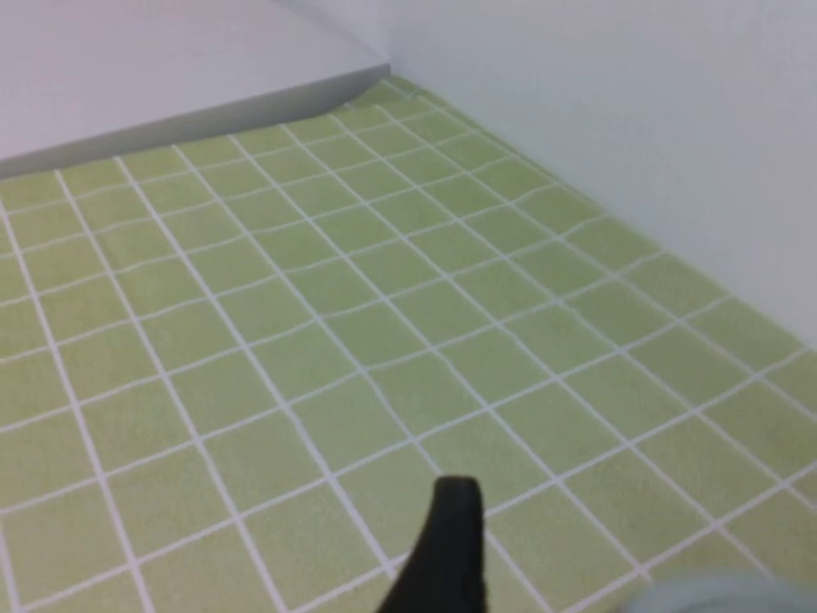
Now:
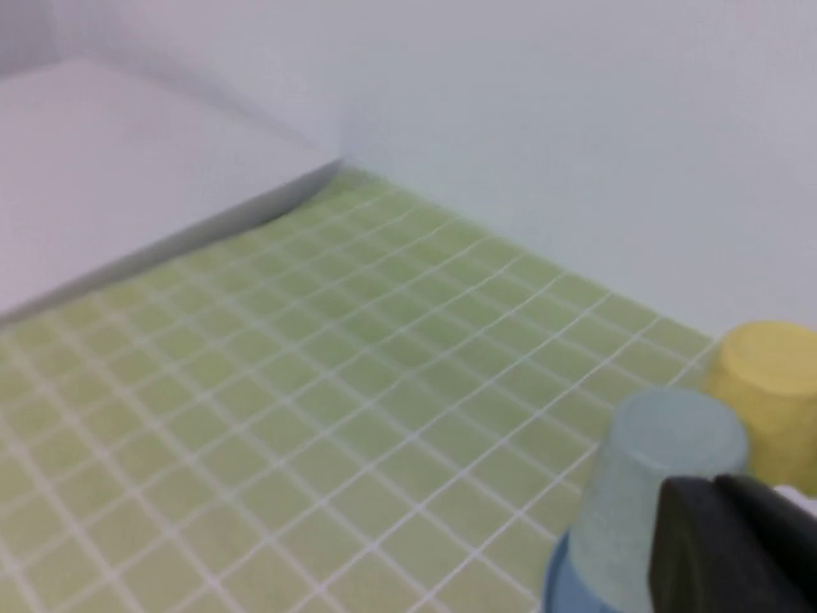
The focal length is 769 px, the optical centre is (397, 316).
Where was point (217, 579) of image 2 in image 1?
out of view
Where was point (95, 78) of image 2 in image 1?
out of view
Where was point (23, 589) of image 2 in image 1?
out of view
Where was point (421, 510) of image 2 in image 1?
out of view
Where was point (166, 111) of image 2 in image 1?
out of view
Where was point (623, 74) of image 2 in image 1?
out of view
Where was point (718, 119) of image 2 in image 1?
out of view
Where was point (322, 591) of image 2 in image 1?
out of view
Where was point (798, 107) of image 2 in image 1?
out of view
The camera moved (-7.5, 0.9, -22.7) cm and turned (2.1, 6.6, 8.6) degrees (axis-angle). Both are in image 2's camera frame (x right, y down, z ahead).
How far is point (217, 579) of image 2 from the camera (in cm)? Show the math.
In image 1: out of view, so can't triangulate
Depth ≈ 41.6 cm
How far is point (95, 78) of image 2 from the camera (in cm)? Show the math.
In image 1: out of view, so can't triangulate
Depth ≈ 101.4 cm
